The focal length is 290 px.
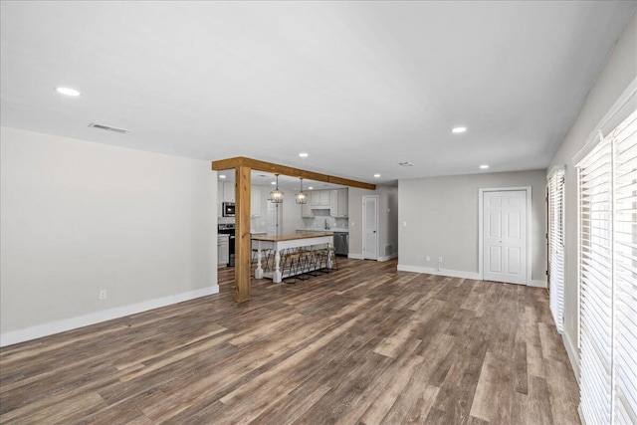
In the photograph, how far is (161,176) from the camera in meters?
4.52

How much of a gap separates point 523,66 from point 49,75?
316cm

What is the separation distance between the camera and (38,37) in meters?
1.55

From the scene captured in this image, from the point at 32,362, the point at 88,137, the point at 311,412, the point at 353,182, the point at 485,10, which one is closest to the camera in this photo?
the point at 485,10

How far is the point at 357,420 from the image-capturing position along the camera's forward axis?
2020 mm

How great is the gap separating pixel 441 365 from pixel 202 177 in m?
4.52

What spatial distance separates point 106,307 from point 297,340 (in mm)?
2765

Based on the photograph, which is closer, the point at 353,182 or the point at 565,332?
the point at 565,332

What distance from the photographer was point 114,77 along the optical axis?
78.7 inches

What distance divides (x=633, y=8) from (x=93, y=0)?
2.40 meters

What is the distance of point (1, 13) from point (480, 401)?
3804 mm

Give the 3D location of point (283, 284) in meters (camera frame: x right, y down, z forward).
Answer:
(-0.75, 1.51, 6.03)

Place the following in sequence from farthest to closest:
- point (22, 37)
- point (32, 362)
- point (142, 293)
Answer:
point (142, 293)
point (32, 362)
point (22, 37)

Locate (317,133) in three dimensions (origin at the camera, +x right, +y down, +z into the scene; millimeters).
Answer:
(-18, -927, 3365)

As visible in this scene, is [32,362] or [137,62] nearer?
[137,62]

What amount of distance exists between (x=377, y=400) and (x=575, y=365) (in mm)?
1902

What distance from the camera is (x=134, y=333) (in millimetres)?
3502

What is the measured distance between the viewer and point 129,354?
298 centimetres

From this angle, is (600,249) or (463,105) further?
(463,105)

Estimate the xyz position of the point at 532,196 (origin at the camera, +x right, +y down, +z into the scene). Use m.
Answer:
(4.38, -0.33, 5.83)

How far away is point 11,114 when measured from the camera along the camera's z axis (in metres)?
2.77

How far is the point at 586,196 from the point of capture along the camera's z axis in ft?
7.61

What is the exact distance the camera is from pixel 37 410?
2.14 m
